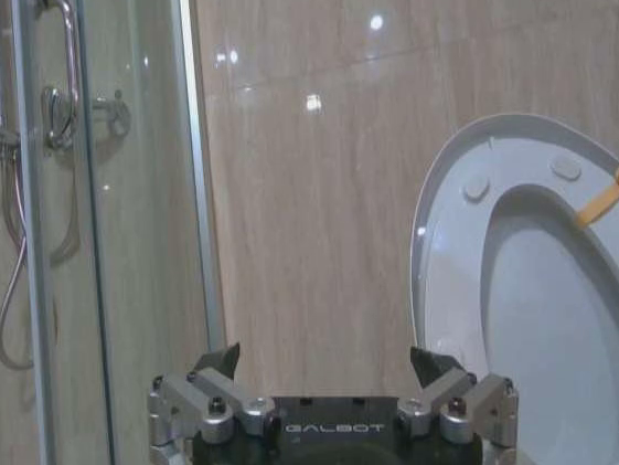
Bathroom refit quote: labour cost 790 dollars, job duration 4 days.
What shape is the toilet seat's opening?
Oval
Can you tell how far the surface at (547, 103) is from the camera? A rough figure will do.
79 cm, roughly.
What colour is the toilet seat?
White
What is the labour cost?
790 dollars
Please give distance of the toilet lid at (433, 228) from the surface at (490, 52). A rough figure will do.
The distance is about 46 cm.
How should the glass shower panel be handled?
Move it slowly and gently, without knocking the glass.
